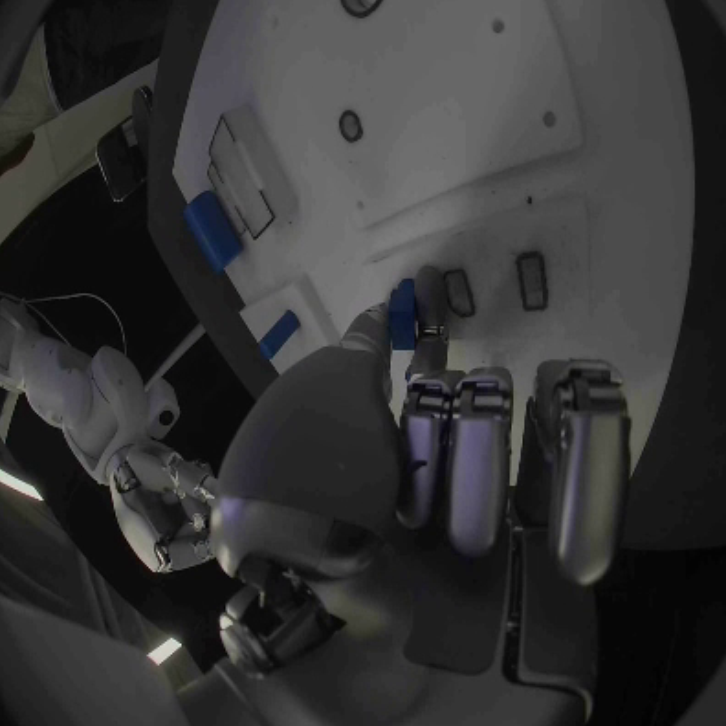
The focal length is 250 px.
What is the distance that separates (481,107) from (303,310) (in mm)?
173

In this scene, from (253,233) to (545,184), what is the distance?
0.181 meters

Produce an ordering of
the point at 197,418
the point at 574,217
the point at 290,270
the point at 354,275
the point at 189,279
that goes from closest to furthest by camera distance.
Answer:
1. the point at 574,217
2. the point at 354,275
3. the point at 290,270
4. the point at 189,279
5. the point at 197,418

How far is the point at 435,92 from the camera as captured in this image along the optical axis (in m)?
0.069

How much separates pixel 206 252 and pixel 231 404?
1.388 meters

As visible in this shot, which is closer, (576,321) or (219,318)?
(576,321)

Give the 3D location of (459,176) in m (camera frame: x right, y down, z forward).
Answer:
(0.038, -0.060, 0.084)

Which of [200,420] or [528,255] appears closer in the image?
[528,255]

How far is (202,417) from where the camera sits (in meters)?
1.302

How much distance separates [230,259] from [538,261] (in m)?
0.245

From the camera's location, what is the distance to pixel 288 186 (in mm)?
146

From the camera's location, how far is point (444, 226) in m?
0.110

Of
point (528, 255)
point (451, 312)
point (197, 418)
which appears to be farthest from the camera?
point (197, 418)

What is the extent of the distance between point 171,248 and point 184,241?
10.1 cm

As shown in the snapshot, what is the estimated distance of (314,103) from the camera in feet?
0.317

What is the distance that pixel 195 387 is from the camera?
1287 millimetres

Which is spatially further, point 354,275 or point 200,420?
point 200,420

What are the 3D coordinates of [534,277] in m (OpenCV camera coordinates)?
(0.073, -0.029, 0.089)

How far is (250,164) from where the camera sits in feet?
0.425

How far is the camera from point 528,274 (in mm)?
90

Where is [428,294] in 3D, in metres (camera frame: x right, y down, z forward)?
(0.031, -0.026, 0.115)

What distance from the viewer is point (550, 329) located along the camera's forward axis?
0.320 feet

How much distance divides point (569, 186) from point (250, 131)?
0.176 m
